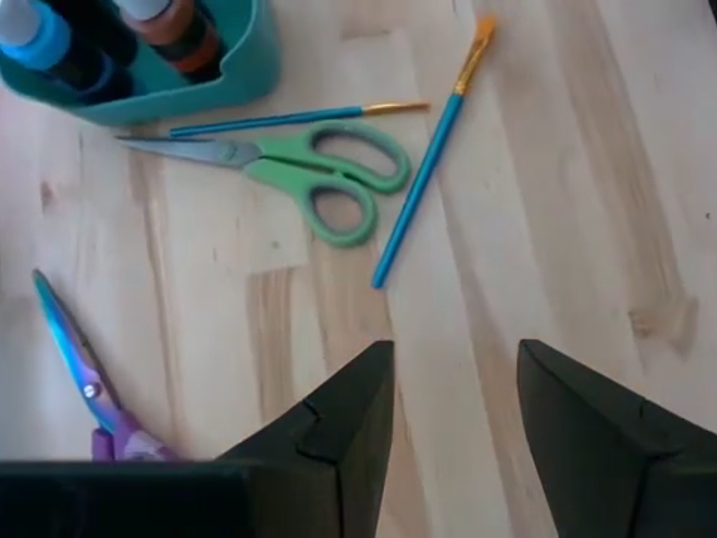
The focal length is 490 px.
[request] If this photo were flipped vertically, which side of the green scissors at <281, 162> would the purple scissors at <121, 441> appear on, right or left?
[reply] left
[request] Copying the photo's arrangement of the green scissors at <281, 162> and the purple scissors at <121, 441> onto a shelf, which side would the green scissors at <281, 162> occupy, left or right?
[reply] right
